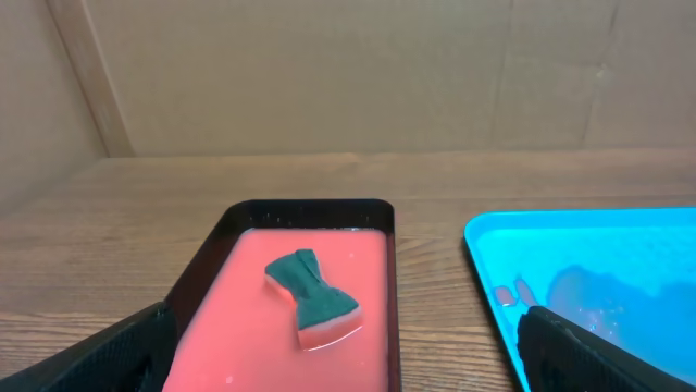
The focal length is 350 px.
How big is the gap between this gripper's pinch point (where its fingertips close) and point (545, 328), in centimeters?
4.9

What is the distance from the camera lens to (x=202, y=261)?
1.095ft

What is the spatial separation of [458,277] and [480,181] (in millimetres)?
205

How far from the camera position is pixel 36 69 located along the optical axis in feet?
1.846

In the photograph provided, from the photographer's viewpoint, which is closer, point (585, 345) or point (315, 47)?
point (585, 345)

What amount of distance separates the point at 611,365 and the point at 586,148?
2.037 ft

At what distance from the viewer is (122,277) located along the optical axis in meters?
0.373

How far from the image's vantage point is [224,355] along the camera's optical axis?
0.907 ft

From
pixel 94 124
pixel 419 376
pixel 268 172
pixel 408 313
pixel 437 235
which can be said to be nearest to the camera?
pixel 419 376

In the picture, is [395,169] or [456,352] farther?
[395,169]

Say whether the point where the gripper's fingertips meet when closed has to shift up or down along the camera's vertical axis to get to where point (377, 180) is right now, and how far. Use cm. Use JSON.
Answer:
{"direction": "up", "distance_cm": 5.9}

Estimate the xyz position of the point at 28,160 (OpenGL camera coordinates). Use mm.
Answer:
(-511, 58, -558)

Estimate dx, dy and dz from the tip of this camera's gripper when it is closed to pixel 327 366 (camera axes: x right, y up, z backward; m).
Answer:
(-0.015, -0.093, -0.168)

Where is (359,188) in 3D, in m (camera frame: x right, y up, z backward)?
(0.015, 0.012, -0.506)

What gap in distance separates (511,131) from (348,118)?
0.270 meters

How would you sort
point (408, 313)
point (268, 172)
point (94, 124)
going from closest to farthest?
point (408, 313) < point (268, 172) < point (94, 124)

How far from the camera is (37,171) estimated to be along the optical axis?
57.2cm

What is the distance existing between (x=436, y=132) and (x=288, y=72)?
10.33 inches

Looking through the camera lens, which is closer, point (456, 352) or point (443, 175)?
point (456, 352)

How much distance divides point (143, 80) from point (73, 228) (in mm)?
280

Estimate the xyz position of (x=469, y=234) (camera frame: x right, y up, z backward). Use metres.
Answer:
(0.126, -0.039, -0.369)

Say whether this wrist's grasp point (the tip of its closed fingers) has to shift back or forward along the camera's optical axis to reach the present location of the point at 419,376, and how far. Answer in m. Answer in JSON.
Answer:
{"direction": "forward", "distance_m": 0.160}

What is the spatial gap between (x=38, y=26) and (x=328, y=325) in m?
0.676

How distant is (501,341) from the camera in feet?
0.907

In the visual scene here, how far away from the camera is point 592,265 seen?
0.336 metres

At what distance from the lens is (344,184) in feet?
1.702

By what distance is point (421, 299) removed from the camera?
31.9 centimetres
